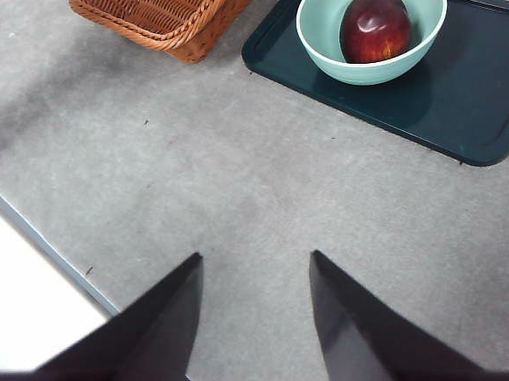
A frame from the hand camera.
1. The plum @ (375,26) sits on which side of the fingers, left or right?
Right
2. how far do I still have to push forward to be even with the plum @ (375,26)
Roughly 23.4 cm
